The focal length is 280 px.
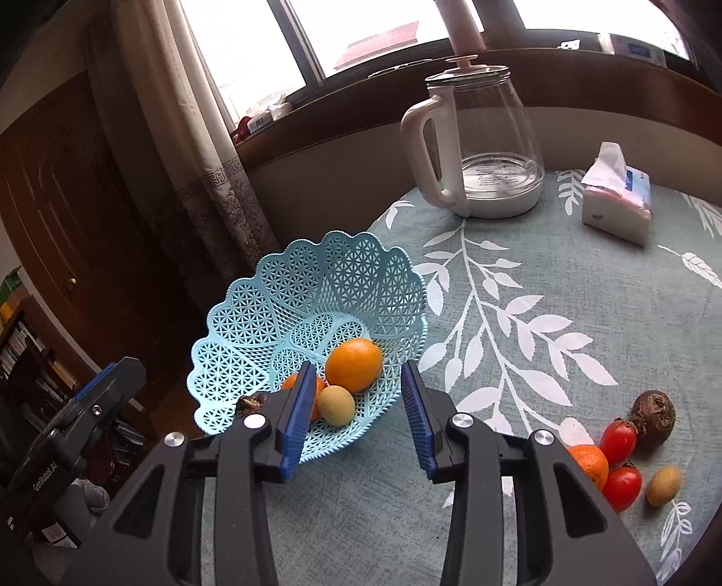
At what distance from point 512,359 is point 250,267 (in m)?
0.94

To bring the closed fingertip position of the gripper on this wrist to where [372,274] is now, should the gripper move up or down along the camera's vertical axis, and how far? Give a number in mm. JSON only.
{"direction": "up", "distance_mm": 57}

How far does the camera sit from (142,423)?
1.20m

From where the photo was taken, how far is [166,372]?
55.70 inches

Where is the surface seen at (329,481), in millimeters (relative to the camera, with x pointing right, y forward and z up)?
(-21, 163, -129)

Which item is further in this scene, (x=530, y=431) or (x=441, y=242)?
(x=441, y=242)

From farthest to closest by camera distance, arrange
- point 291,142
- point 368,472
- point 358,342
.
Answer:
point 291,142, point 358,342, point 368,472

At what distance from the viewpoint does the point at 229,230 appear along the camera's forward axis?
87.5 centimetres

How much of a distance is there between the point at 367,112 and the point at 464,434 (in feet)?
2.08

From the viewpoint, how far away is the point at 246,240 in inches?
33.17

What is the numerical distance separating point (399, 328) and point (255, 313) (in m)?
0.16

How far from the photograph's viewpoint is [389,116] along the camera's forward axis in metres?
0.50

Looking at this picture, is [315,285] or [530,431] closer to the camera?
[530,431]

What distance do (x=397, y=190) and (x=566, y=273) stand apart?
491 millimetres

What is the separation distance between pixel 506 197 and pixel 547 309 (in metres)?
0.17

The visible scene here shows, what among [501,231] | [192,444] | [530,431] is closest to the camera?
[192,444]

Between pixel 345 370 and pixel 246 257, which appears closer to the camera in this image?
pixel 345 370

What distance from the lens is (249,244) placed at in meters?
0.85

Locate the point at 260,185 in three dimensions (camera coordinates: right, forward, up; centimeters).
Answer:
(-34.2, 86.2, 38.6)

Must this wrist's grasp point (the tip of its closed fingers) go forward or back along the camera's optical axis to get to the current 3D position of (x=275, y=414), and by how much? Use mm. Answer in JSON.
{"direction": "back", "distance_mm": 46}

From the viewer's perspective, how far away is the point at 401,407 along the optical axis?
0.19 metres

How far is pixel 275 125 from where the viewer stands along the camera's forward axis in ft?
2.15

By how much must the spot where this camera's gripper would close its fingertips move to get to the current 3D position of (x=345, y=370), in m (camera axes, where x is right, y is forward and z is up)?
(-0.011, 0.061, -0.015)

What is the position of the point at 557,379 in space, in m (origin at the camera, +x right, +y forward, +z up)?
(0.140, 0.155, -0.059)

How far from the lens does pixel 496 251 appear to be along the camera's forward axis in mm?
265

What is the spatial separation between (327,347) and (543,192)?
36.4 cm

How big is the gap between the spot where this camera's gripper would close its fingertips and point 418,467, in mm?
88
